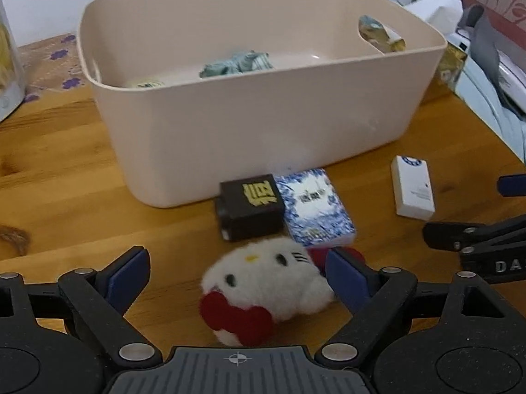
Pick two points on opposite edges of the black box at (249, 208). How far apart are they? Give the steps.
True size ≈ 4.6 cm
Edges: (216, 214), (283, 202)
Apparent size = sqrt((283 - 216)^2 + (214 - 202)^2) = 68 px
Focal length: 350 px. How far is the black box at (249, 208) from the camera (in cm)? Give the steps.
Depth = focal length * true size / apparent size = 350 * 4.6 / 68 = 23.7 cm
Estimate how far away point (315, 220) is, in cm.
23.3
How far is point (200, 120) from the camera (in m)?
0.192
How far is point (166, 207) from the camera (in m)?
0.253
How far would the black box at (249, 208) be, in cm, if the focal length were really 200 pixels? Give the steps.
Depth = focal length * true size / apparent size = 200 * 4.6 / 68 = 13.5 cm
